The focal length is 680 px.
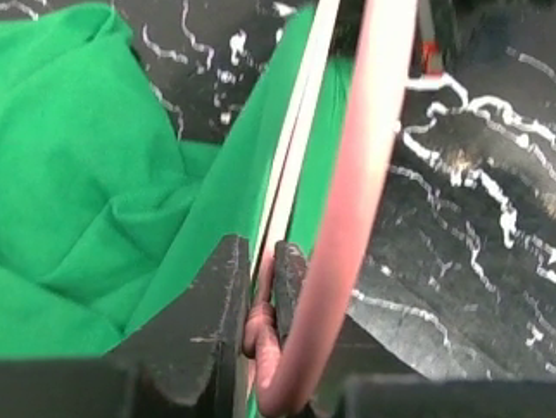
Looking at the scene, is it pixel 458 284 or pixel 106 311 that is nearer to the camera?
pixel 106 311

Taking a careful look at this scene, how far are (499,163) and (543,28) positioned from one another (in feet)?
0.358

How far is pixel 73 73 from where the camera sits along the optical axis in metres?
0.389

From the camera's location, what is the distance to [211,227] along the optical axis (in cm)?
36.0

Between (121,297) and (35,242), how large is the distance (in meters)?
0.055

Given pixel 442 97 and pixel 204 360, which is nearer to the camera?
pixel 204 360

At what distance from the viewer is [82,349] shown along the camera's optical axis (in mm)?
358

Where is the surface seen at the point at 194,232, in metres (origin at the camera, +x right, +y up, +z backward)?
(-0.044, -0.012, -0.359)

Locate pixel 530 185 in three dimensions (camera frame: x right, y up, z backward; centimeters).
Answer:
(16.0, 1.5, -42.6)

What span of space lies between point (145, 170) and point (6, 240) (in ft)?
0.277

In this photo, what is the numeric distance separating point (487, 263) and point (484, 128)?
89mm

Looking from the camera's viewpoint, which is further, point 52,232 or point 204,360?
point 52,232

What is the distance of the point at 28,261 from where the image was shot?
36.1 cm

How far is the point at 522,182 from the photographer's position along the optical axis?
0.426m

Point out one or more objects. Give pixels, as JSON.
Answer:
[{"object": "hanger", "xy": [368, 88]}]

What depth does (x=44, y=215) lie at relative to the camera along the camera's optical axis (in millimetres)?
369

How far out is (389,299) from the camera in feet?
1.320

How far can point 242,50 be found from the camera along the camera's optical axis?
0.448 metres
